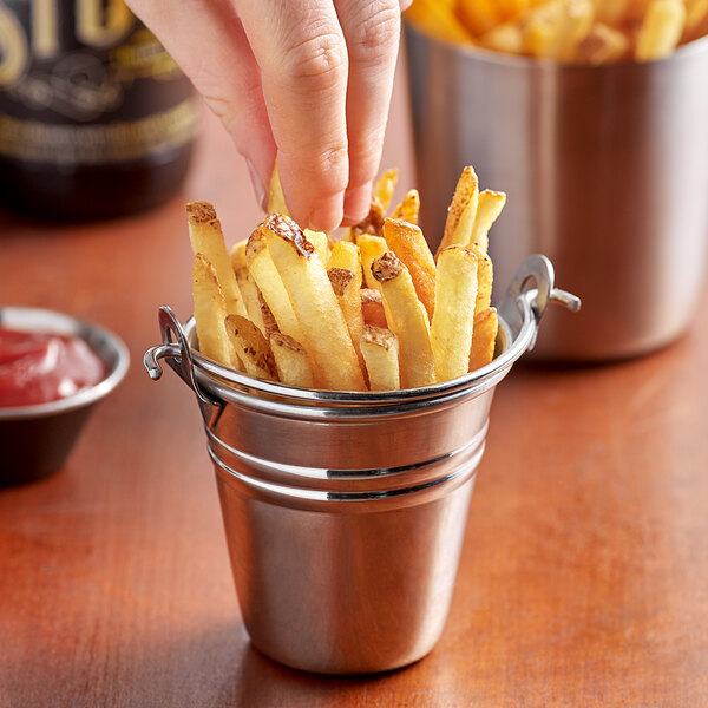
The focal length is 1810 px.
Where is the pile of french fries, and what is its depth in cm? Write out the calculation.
Location: (349, 295)
Endpoints: (196, 302), (491, 288)
Apparent size = sqrt((491 - 196)^2 + (302 - 288)^2) = 295 px
True size ≈ 6.9 cm
Depth = focal length * true size / apparent size = 1810 * 6.9 / 295 = 42.3 cm
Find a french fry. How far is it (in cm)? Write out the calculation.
Location: (313, 306)
Endpoints: (275, 214), (348, 388)
Apparent size = sqrt((348 - 275)^2 + (388 - 214)^2) = 189 px
True size ≈ 4.4 cm
Depth = focal length * true size / apparent size = 1810 * 4.4 / 189 = 42.1 cm
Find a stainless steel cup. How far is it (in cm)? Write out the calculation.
Location: (351, 493)
Endpoints: (262, 649), (535, 256)
Apparent size = sqrt((535 - 262)^2 + (649 - 256)^2) = 479 px
True size ≈ 11.7 cm
Depth = focal length * true size / apparent size = 1810 * 11.7 / 479 = 44.2 cm
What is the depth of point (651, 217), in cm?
60.3
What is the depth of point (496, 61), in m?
0.583
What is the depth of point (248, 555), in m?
0.457
